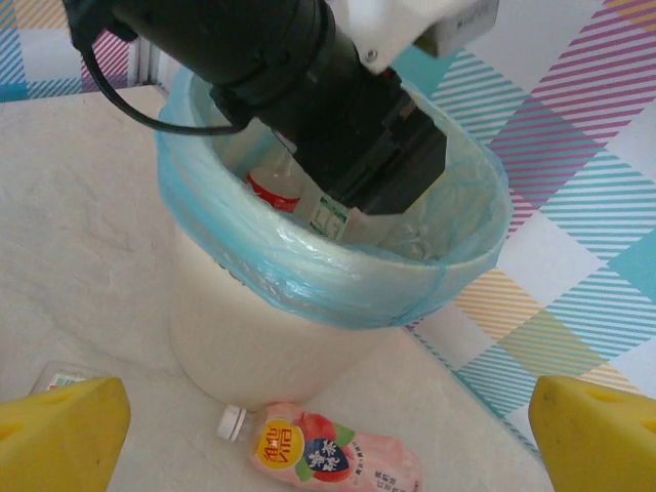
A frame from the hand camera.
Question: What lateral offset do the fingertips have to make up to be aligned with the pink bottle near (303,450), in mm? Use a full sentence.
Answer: Centering the tool tip on the pink bottle near (303,450) calls for a sideways translation of 20 mm left.

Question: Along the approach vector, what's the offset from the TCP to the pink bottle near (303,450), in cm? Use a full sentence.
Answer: Looking down the gripper's axis, the fingertips are behind the pink bottle near (303,450) by 18.2 cm.

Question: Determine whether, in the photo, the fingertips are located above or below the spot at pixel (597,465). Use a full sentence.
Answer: In the photo, the fingertips are above the spot at pixel (597,465).

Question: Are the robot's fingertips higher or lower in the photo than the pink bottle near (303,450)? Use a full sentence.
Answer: The robot's fingertips are higher in the photo.

